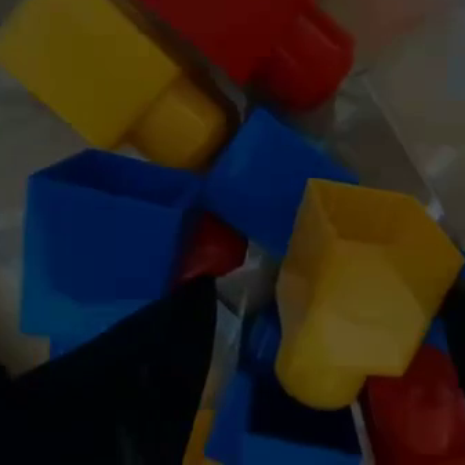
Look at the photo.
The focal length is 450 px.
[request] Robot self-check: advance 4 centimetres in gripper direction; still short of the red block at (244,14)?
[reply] no
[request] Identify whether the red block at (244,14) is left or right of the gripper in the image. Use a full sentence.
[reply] Relative to the end effector, the red block at (244,14) falls on the left.
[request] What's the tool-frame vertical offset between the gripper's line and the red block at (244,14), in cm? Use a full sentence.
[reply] Viewed through the wrist-mounted camera, the red block at (244,14) is displaced vertically from the gripper's boresight by 6.5 centimetres up.
